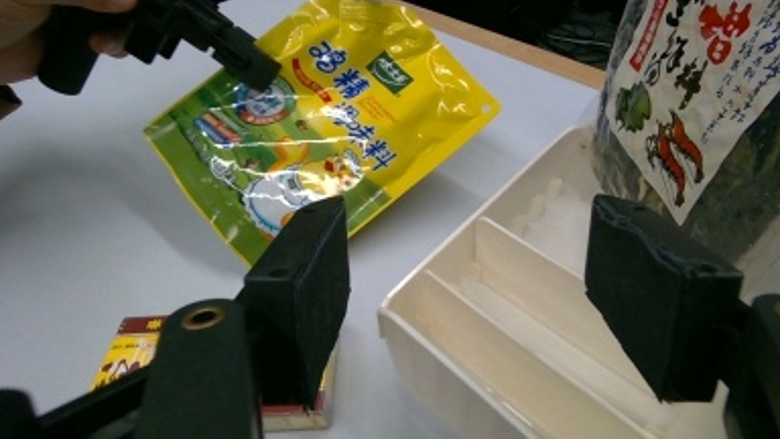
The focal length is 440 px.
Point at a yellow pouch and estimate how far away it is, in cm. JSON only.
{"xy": [372, 106], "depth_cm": 30.9}
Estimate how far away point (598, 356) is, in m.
0.244
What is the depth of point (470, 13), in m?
1.708
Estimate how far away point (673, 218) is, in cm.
20.6
